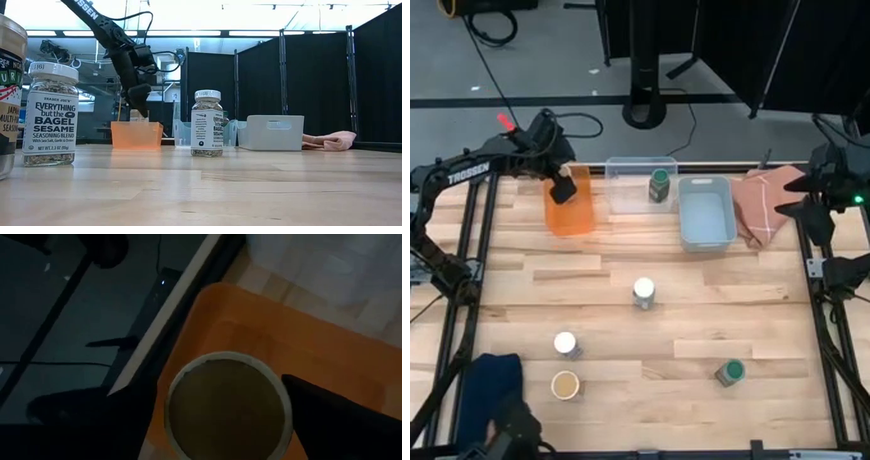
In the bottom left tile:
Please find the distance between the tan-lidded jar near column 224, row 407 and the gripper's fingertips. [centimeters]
1.9 cm
